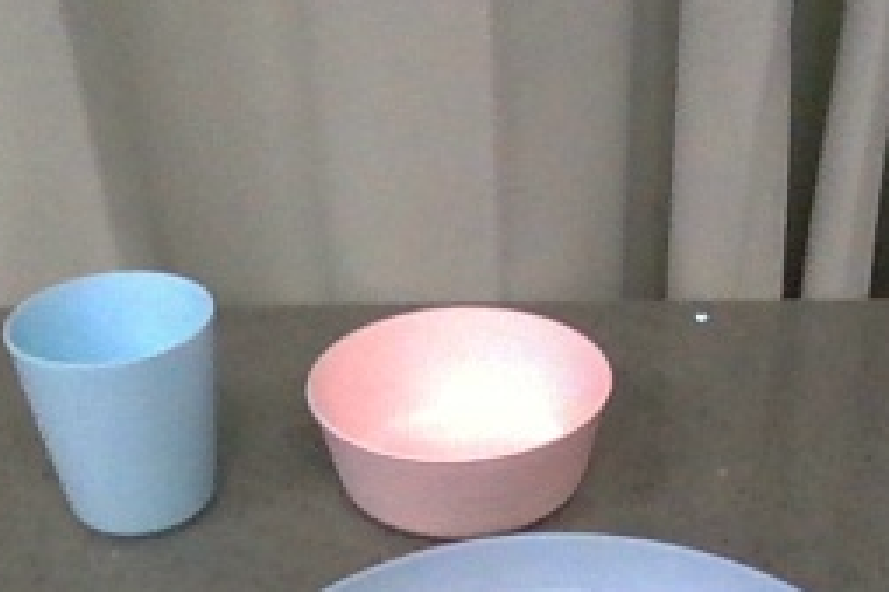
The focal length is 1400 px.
[request] For a robot that picked up the pink bowl @ x=456, y=415, which way would it carry it to reach the blue cup, left or right in the frame?
[reply] left
[request] Does the blue cup come in narrower than 30 mm? (yes/no)
[reply] no
